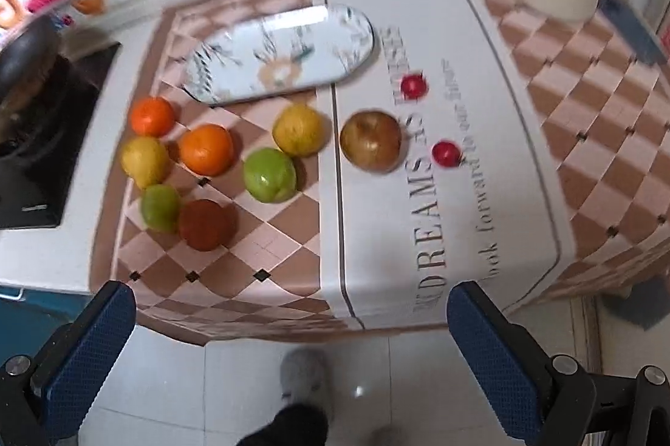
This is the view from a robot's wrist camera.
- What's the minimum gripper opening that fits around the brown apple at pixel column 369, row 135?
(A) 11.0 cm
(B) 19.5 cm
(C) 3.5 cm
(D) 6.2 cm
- D
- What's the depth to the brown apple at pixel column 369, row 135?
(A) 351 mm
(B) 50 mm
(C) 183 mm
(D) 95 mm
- A
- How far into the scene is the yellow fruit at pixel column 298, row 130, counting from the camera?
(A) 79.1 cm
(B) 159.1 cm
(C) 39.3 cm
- C
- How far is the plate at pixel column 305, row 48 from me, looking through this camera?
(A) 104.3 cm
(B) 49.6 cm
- B
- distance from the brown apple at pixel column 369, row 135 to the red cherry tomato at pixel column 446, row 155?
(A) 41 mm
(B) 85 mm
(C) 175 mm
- B
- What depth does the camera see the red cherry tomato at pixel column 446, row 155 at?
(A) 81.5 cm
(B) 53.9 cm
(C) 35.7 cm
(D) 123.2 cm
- C
